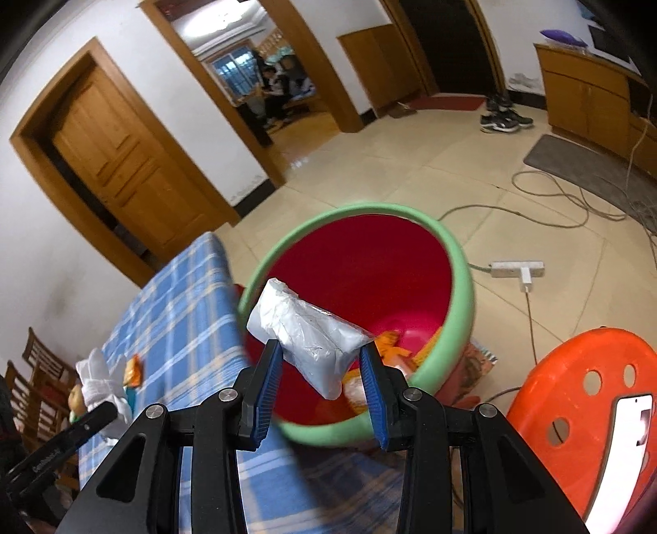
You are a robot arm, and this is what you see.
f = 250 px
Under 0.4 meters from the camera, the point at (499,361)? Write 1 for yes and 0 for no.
0
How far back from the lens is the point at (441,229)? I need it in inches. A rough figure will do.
The camera is 7 inches from the point at (441,229).
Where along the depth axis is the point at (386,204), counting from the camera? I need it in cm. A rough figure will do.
Its depth is about 25 centimeters.
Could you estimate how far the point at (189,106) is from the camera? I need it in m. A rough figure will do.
Estimated at 1.22 meters.
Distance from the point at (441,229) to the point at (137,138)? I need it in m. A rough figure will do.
roughly 2.11 meters
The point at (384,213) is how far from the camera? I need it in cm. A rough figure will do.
Around 26 centimeters.
